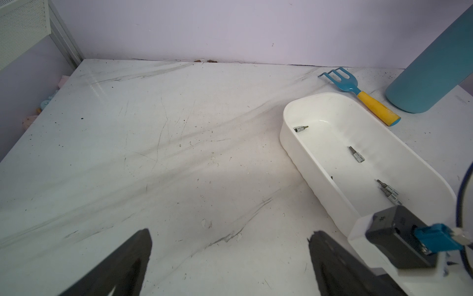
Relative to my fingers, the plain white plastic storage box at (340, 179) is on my right.
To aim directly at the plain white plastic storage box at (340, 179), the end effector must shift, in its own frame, down.
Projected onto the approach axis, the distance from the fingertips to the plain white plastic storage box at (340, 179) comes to 177 mm.
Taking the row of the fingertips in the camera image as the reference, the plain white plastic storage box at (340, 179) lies above it.
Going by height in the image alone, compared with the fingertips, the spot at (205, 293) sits lower.
